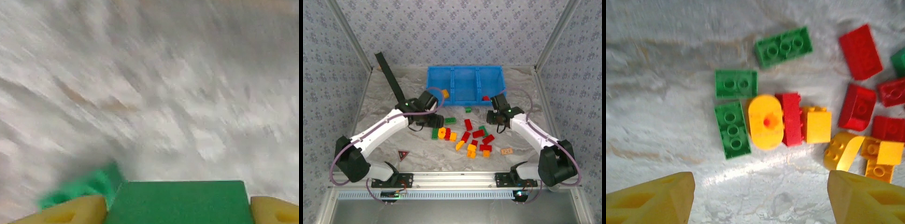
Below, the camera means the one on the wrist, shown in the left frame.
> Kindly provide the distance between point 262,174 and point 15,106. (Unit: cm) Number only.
11.4
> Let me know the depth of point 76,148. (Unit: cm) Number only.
19.3
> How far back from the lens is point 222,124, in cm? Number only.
18.0
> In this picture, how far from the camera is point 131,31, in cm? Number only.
18.2
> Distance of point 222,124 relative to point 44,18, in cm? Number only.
9.2
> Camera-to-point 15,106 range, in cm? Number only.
19.6
